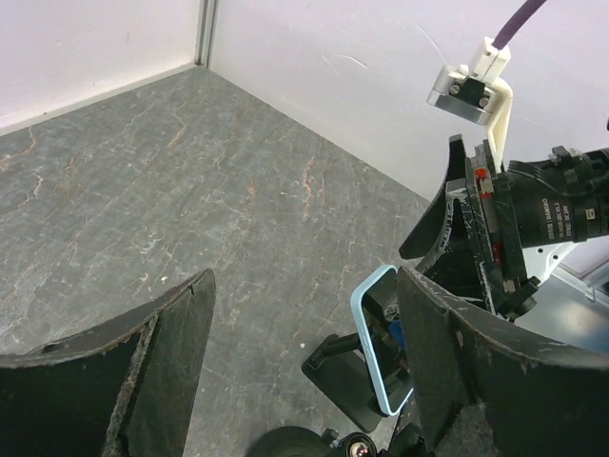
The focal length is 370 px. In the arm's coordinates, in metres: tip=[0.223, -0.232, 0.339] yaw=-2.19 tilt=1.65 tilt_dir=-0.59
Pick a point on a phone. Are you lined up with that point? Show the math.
Phone: pixel (375, 295)
Where the gripper would land if it went straight down: below the picture
Error right in the picture: about 0.113 m
Error up in the picture: about 0.117 m
Picture right, in the arm's axes = (cos(yaw), sin(yaw)) = (cos(-2.19), sin(-2.19)) = (-0.580, -0.814)
Picture up, in the arm's axes = (-sin(yaw), cos(yaw)) = (0.814, -0.580)
Move = error right * picture right + error up * picture up = 0.113 * (-0.580, -0.814) + 0.117 * (0.814, -0.580) = (0.030, -0.160) m
New position = tip + move = (0.223, -0.232) + (0.030, -0.160) = (0.253, -0.392) m
Length of the move = sqrt(0.030^2 + (-0.160)^2) = 0.163 m
Lined up (within 0.02 m)? 0.163 >= 0.02, so no
